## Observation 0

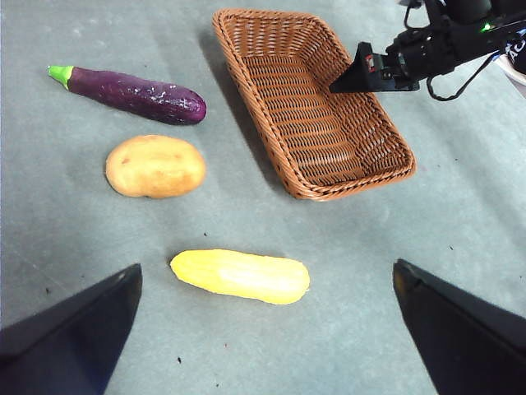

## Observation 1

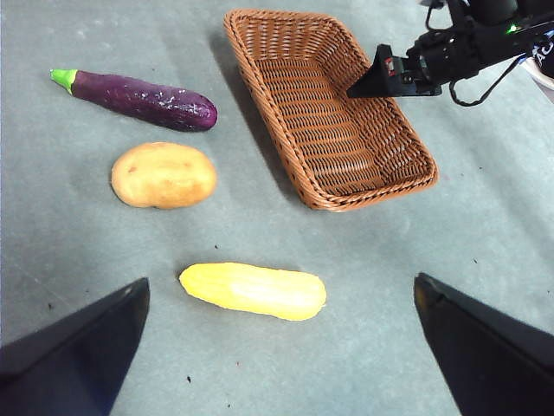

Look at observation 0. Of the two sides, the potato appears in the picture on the left.
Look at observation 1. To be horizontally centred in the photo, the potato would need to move right.
